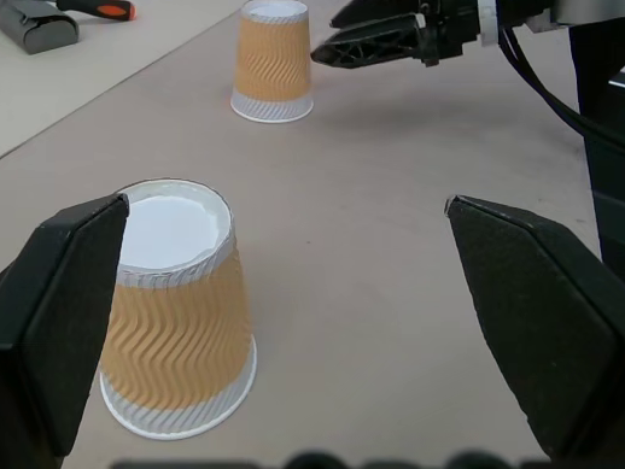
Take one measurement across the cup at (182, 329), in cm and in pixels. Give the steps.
True size ≈ 10.6 cm
Edge pixels: (168, 439), (201, 184)
Size in pixels = √((201 − 168)² + (439 − 184)²) = 257 px
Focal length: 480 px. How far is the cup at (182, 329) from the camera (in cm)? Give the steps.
Depth = focal length × true size ÷ size in pixels = 480 × 10.6 ÷ 257 = 19.8 cm
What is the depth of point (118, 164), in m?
0.36
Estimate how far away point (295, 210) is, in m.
0.31
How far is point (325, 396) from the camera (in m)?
0.21
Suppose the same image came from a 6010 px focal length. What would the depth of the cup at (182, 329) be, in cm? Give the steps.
Depth = focal length × true size ÷ size in pixels = 6010 × 10.6 ÷ 257 = 247.9 cm
